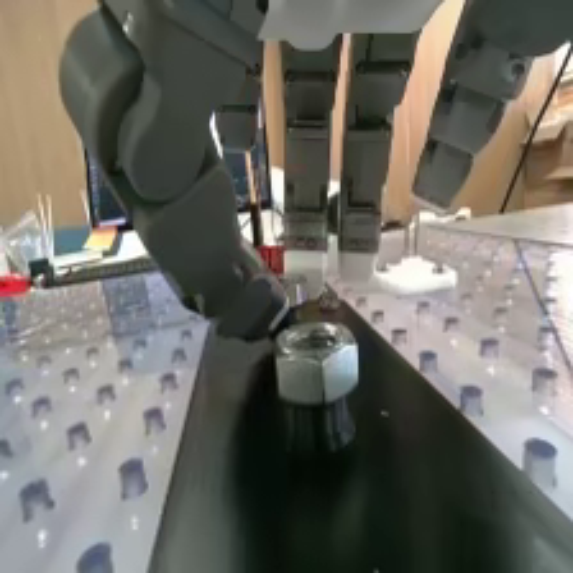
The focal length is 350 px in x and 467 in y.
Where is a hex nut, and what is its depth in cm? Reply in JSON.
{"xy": [318, 361], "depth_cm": 7.4}
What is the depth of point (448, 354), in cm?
12.8
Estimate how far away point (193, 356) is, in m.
0.160
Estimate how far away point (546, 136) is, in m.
2.590
